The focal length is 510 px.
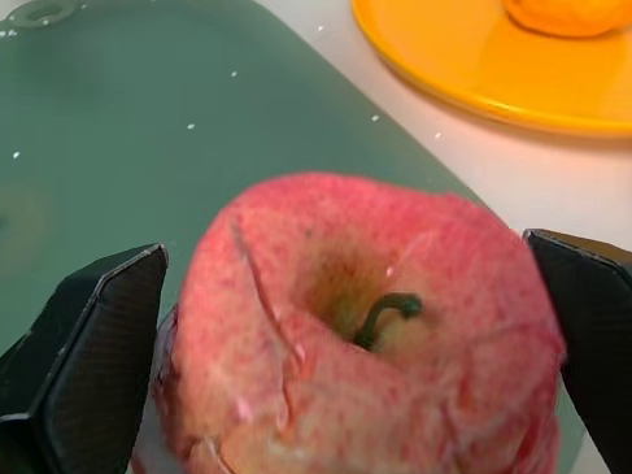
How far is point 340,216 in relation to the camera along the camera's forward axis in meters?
0.086

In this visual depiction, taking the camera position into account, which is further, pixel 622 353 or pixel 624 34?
pixel 624 34

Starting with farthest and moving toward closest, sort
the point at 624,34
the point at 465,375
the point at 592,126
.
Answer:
the point at 624,34
the point at 592,126
the point at 465,375

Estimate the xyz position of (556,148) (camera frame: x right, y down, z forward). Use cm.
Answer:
(9.2, -3.4, 20.0)

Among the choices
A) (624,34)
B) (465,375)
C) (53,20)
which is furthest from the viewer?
(53,20)

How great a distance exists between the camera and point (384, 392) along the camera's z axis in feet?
0.216

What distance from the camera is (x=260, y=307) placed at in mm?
73

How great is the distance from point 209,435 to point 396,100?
183 mm

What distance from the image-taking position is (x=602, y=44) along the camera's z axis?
0.236 metres

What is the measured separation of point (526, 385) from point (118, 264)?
6.2 cm

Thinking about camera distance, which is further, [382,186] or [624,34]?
[624,34]

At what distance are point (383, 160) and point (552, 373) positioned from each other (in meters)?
0.132

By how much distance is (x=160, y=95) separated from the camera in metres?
0.223

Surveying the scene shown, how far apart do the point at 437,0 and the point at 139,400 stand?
10.18 inches

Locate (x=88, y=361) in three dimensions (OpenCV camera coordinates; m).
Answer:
(-0.029, 0.016, 0.064)

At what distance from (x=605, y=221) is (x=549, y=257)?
10.4 centimetres

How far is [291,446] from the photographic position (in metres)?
0.064

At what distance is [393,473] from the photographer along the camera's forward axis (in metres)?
0.062

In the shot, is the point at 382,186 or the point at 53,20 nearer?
the point at 382,186

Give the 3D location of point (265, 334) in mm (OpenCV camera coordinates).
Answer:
(-7, 13, 70)

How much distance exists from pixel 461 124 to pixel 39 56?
0.204 m

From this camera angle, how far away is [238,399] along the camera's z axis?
67 millimetres

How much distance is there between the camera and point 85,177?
7.52 inches
